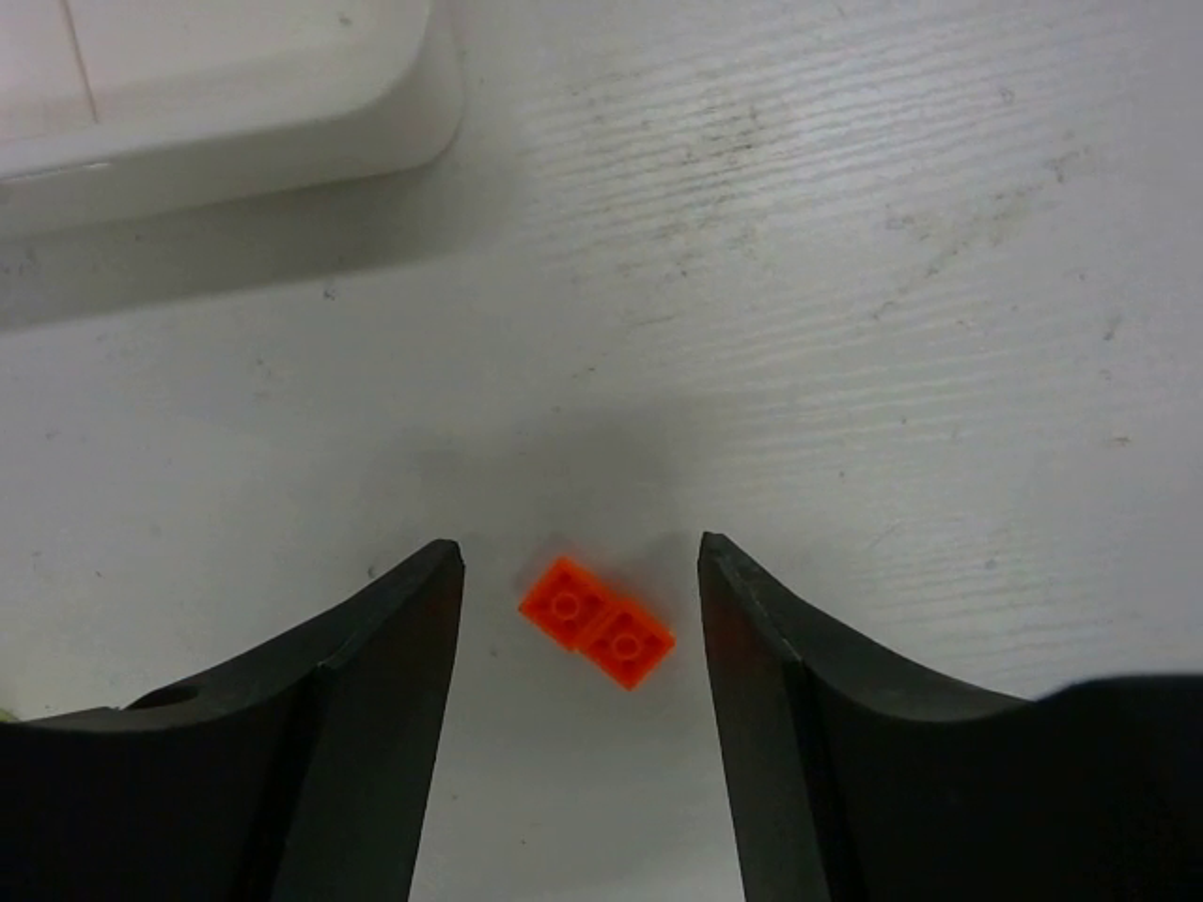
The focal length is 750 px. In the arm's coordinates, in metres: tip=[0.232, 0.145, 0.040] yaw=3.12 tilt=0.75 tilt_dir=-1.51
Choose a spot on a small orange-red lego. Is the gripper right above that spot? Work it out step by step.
Small orange-red lego: at (598, 624)
Going straight down, the gripper lands at: (588, 531)
Gap right in the picture ≈ 0.001 m
Gap up in the picture ≈ -0.021 m
Picture right, in the arm's axes = (cos(yaw), sin(yaw)) = (cos(3.12), sin(3.12)) = (-1.000, 0.022)
Picture up, in the arm's axes = (-sin(yaw), cos(yaw)) = (-0.022, -1.000)
Move = gap right × picture right + gap up × picture up = 0.001 × (-1.000, 0.022) + (-0.021) × (-0.022, -1.000) = (-0.001, 0.021) m
Target = tip + move = (0.232, 0.145) + (-0.001, 0.021) = (0.231, 0.166) m
Length of the move = √((-0.001)² + 0.021²) = 0.021 m
Lined up (within 0.02 m)? 0.021 ≥ 0.02, so no
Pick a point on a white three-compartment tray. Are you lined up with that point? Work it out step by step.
White three-compartment tray: at (177, 93)
Going straight down, the gripper lands at: (588, 531)
Gap right in the picture ≈ -0.084 m
Gap up in the picture ≈ 0.094 m
Picture right, in the arm's axes = (cos(yaw), sin(yaw)) = (cos(3.12), sin(3.12)) = (-1.000, 0.022)
Picture up, in the arm's axes = (-sin(yaw), cos(yaw)) = (-0.022, -1.000)
Move = gap right × picture right + gap up × picture up = -0.084 × (-1.000, 0.022) + 0.094 × (-0.022, -1.000) = (0.082, -0.096) m
Target = tip + move = (0.232, 0.145) + (0.082, -0.096) = (0.314, 0.049) m
Length of the move = √(0.082² + (-0.096)²) = 0.126 m
Lined up (within 0.02 m)? 0.126 ≥ 0.02, so no
